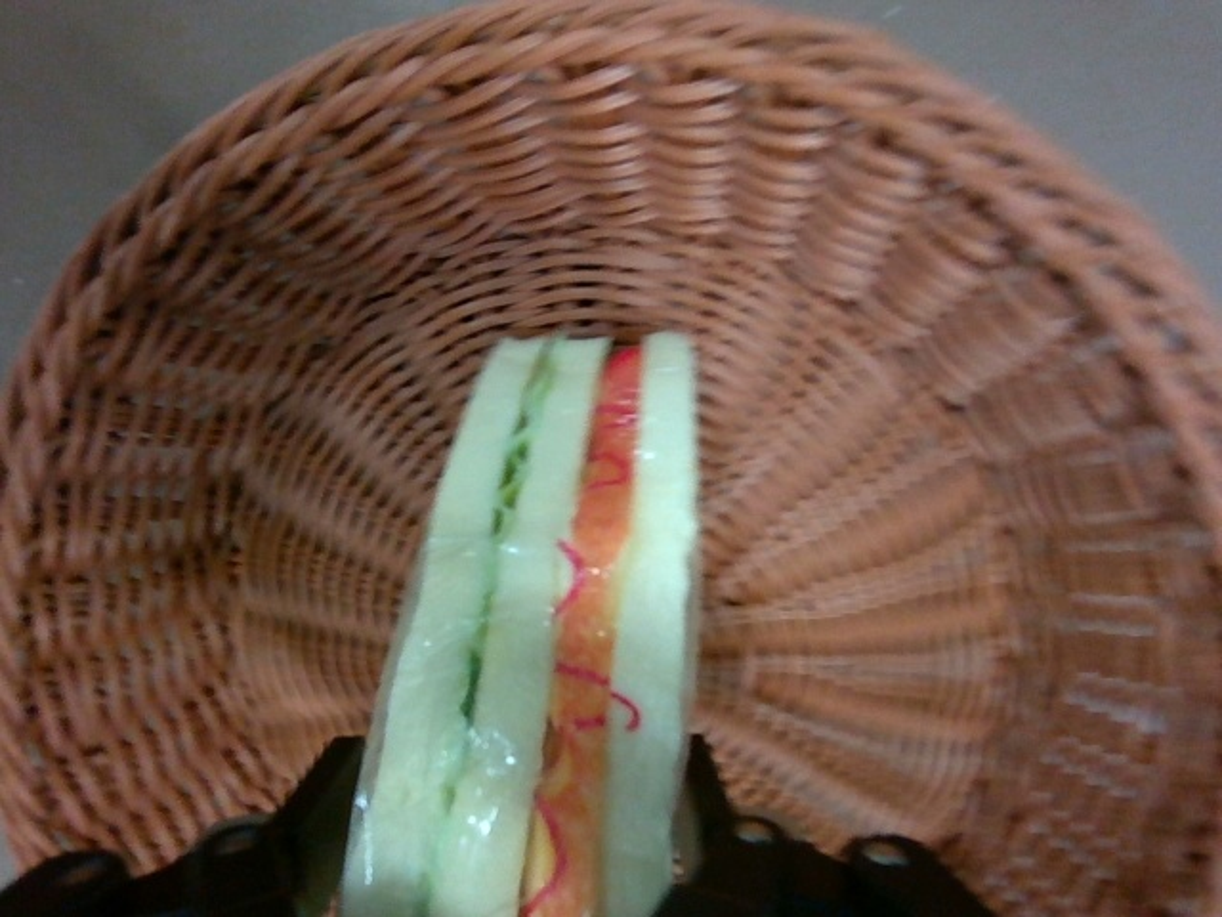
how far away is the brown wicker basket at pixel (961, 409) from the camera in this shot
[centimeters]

approximately 17.6cm

